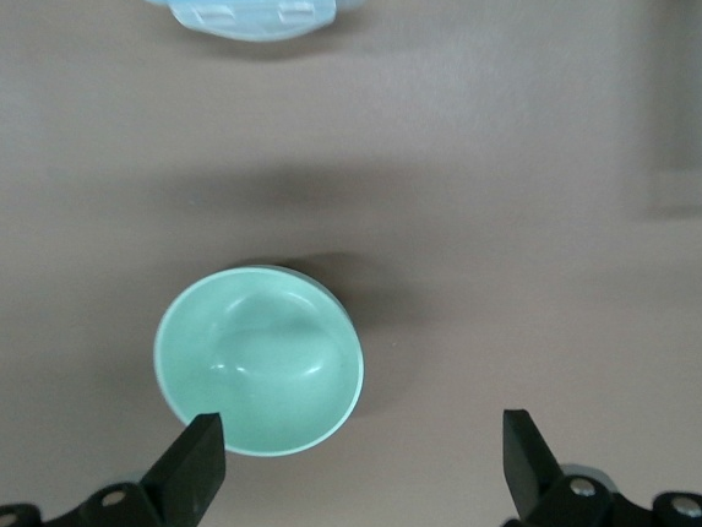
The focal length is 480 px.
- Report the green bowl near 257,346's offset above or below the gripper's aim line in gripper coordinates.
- You'd move 0.034 m down.
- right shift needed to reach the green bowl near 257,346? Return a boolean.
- False
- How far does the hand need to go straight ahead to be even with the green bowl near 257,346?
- I'd say 0.181 m.
